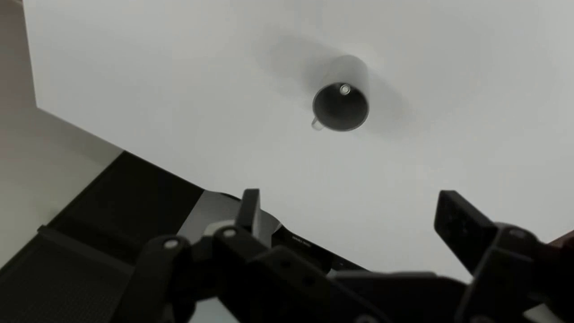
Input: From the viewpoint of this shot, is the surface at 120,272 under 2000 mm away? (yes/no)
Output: Yes
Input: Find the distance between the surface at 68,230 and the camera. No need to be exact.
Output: The surface at 68,230 has a depth from the camera of 923 mm.
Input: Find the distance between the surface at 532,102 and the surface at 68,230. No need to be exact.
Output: Measured point to point, the surface at 532,102 and the surface at 68,230 are 1126 mm apart.
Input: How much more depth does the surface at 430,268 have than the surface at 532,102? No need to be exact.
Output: Subtracting the depth of the surface at 532,102 from that of the surface at 430,268 gives 324 mm.
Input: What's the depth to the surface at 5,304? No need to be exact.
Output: The picture puts the surface at 5,304 at a depth of 779 mm.
